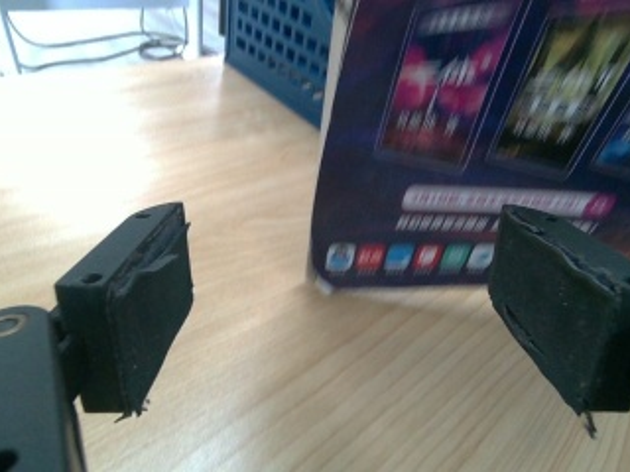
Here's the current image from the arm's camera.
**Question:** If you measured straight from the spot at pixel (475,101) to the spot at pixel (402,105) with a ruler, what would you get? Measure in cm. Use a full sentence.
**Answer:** The straight-line distance between the spot at pixel (475,101) and the spot at pixel (402,105) is 3 cm.

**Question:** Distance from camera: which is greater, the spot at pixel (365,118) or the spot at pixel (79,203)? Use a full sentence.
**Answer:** Of the spot at pixel (365,118) and the spot at pixel (79,203), the camera is farther from the spot at pixel (79,203).

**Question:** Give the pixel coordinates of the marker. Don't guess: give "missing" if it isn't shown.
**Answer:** missing

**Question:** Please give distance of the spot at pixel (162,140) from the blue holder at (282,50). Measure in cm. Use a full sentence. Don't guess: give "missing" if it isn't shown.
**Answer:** The distance separating the spot at pixel (162,140) and the blue holder at (282,50) is roughly 15 cm.

